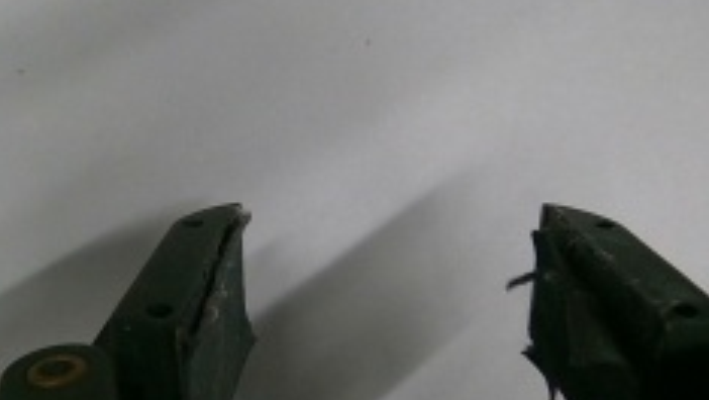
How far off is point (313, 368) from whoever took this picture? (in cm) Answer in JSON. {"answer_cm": 11.7}
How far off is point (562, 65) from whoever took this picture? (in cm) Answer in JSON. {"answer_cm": 15.1}
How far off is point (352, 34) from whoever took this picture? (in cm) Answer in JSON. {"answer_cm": 13.7}
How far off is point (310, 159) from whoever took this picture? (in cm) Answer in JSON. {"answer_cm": 12.7}
